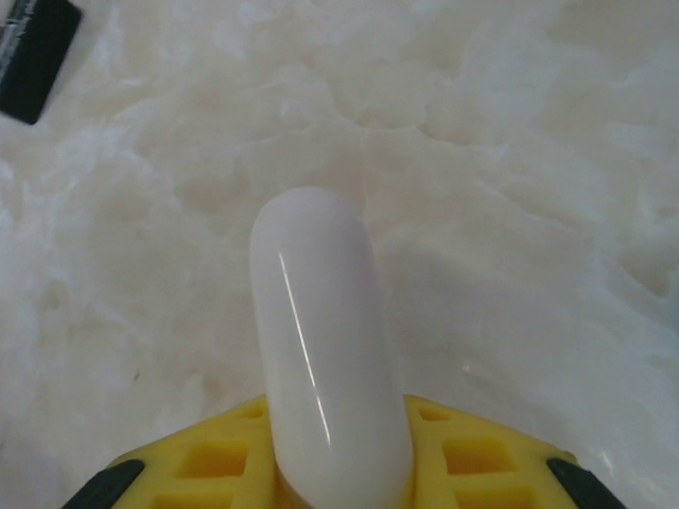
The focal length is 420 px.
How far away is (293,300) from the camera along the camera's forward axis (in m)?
0.064

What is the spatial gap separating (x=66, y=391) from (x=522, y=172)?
0.651ft

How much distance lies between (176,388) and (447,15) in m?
0.170

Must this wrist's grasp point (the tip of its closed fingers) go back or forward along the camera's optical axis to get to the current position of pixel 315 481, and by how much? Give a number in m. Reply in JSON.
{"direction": "back", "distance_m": 0.035}

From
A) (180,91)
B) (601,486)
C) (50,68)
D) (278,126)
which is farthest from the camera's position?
(50,68)

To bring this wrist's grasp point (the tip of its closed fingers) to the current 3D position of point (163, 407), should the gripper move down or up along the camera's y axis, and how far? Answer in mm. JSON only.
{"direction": "down", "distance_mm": 22}

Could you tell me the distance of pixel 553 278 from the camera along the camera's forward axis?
12.2 cm

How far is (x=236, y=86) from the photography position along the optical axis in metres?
0.175

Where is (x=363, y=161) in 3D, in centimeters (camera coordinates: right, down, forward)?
(0.8, -3.5, 14.9)

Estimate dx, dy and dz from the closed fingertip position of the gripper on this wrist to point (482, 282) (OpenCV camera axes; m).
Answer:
(0.043, -0.028, 0.035)

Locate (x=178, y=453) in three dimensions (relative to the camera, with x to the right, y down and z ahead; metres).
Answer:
(-0.026, 0.031, 0.067)

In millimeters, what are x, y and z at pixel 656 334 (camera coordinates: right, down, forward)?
(85, 20, 111)

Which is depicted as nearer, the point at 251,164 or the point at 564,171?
the point at 564,171

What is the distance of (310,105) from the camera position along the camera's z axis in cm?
16.1

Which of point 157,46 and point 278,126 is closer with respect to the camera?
point 278,126

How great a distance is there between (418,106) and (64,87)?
0.187 meters

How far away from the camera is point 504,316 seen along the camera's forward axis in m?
0.124

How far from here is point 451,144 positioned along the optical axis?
0.457 ft

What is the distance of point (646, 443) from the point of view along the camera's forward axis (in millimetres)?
107

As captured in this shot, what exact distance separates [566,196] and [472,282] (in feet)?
0.124

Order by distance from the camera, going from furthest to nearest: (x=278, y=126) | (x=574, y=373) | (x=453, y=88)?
1. (x=278, y=126)
2. (x=453, y=88)
3. (x=574, y=373)

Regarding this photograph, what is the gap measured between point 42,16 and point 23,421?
19.4 cm

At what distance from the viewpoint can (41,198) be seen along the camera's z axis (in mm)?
204

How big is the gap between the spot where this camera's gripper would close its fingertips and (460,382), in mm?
48

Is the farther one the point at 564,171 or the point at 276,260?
the point at 564,171

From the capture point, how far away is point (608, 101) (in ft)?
0.411
